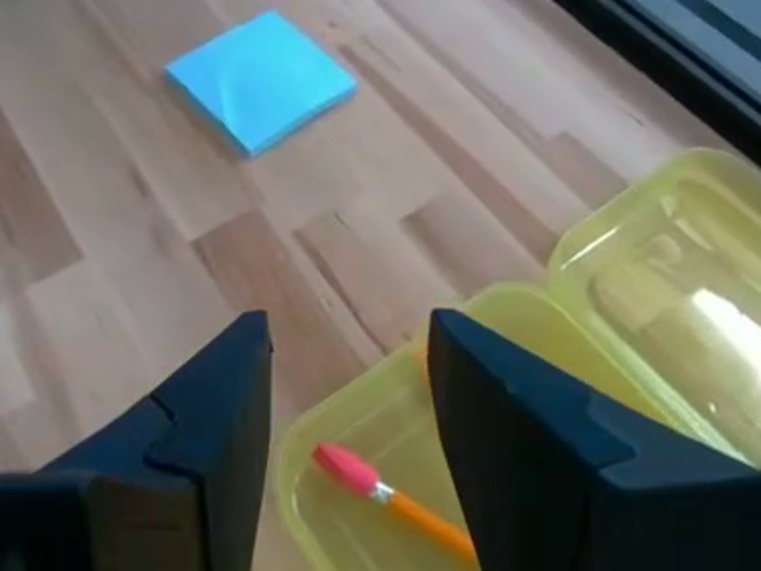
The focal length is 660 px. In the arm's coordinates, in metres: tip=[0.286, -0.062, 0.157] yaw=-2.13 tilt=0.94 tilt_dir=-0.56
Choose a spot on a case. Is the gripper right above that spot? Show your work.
Case: pixel (650, 324)
Going straight down, the gripper lands at: (328, 515)
Offset right in the picture ≈ 0.149 m
Offset up in the picture ≈ 0.080 m
Picture right, in the arm's axes = (cos(yaw), sin(yaw)) = (cos(-2.13), sin(-2.13)) = (-0.531, -0.848)
Picture up, in the arm's axes = (-sin(yaw), cos(yaw)) = (0.848, -0.531)
Move = offset right · picture right + offset up · picture up = 0.149 · (-0.531, -0.848) + 0.080 · (0.848, -0.531) = (-0.011, -0.169) m
Target = tip + move = (0.286, -0.062) + (-0.011, -0.169) = (0.275, -0.231) m
Length of the move = √((-0.011)² + (-0.169)²) = 0.169 m
Lined up (within 0.02 m)? 0.169 ≥ 0.02, so no
